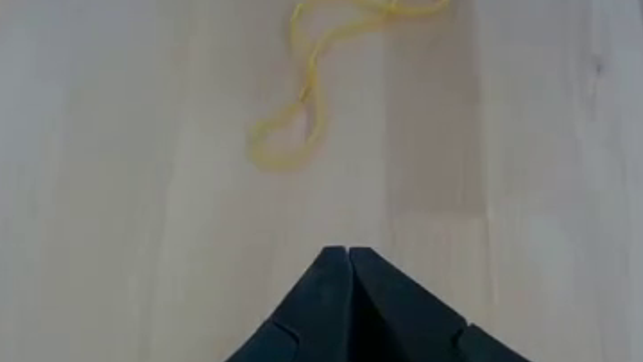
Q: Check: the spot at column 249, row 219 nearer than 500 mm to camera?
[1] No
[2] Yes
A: [2] Yes
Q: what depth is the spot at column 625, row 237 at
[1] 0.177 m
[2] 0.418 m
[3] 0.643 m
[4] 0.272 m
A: [4] 0.272 m
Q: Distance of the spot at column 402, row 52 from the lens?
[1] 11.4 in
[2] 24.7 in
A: [1] 11.4 in
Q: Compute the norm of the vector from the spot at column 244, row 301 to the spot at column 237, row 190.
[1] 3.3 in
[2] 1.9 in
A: [2] 1.9 in
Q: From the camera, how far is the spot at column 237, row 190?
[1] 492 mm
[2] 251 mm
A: [2] 251 mm
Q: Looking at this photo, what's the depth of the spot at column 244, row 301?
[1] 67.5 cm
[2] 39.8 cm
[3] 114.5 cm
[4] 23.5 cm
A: [4] 23.5 cm
